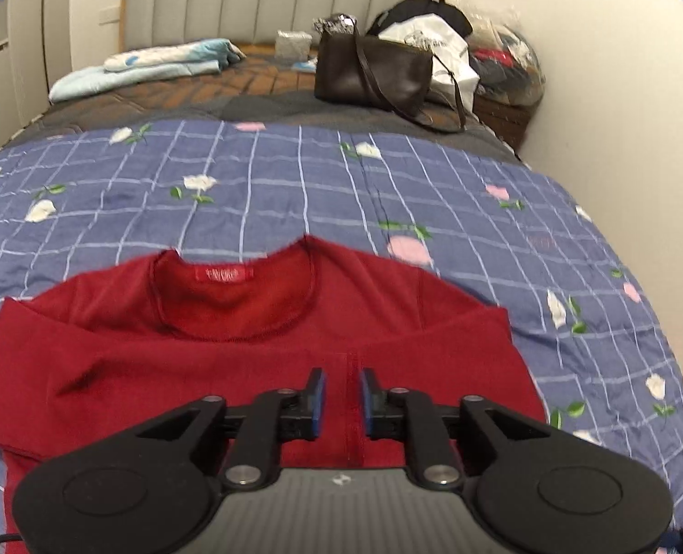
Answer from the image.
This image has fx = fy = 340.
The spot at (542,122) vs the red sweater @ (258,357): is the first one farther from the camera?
yes
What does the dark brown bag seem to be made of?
Leather or imitation leather
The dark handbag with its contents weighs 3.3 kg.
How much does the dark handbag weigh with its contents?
The dark handbag weighs 3.3 kg with its contents.
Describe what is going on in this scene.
A red long-sleeved top is laid out on a blue sheet with white grid lines and flowers, with its sleeves folded across the front. A black two-fingered gripper is held over it. Behind it are a folded light blue cloth, a dark handbag and some plastic bags near a pale wall.
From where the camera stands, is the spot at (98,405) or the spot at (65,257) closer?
Weighing the spot at (98,405) against the spot at (65,257) for camera distance, the nearer is the spot at (98,405).
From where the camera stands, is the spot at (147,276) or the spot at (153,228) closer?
Between the spot at (147,276) and the spot at (153,228), the one closer to the camera is the spot at (147,276).
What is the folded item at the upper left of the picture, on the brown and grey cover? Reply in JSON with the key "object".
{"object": "folded light blue and white cloth"}
